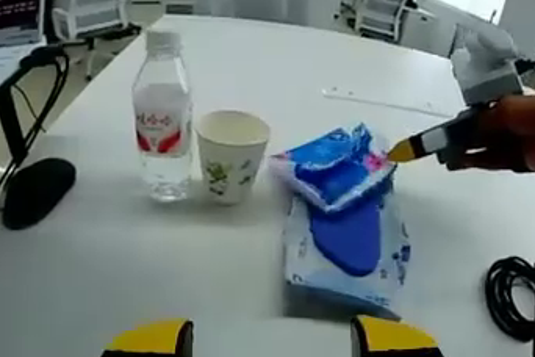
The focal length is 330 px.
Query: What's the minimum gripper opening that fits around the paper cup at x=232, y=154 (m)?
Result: About 0.061 meters
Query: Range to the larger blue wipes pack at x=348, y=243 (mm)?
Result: About 311 millimeters
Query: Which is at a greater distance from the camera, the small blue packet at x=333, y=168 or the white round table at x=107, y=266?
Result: The small blue packet
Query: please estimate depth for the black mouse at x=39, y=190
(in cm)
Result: About 28.8 centimeters
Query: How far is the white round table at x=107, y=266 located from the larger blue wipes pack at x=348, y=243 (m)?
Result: About 0.227 meters
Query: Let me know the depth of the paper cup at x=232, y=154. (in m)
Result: About 0.298 meters
